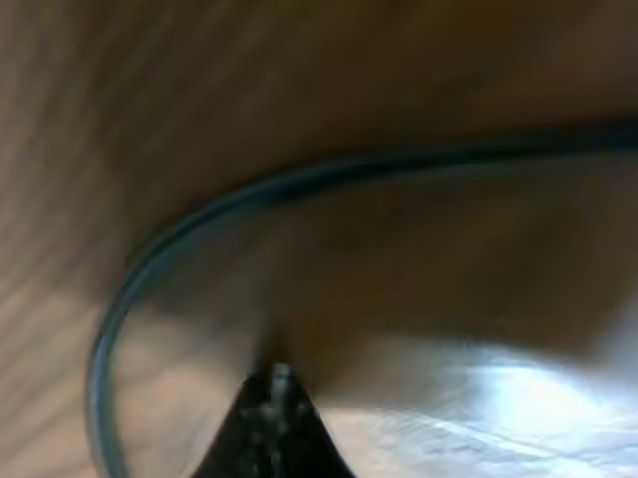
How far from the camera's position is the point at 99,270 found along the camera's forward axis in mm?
89

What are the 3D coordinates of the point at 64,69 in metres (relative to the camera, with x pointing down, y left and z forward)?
(-0.026, 0.039, 0.073)

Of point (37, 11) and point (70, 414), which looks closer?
point (37, 11)

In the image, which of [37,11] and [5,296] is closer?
[37,11]

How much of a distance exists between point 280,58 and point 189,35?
0.044ft

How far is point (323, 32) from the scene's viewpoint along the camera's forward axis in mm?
64

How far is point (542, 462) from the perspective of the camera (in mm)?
88

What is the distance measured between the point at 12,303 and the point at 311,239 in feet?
0.229

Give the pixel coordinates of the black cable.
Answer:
(108, 328)

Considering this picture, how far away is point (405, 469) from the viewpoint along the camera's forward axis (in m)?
0.095

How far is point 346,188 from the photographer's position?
0.238ft

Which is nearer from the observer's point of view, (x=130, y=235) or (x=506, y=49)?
(x=506, y=49)

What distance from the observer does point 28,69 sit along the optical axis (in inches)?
2.91

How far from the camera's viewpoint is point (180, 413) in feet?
0.337

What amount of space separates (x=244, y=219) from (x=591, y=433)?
0.065m

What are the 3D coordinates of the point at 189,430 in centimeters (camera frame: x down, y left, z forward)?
(4.1, 2.8, 10.4)

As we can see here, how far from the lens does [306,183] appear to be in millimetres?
74

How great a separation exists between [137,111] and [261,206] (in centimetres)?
2.4
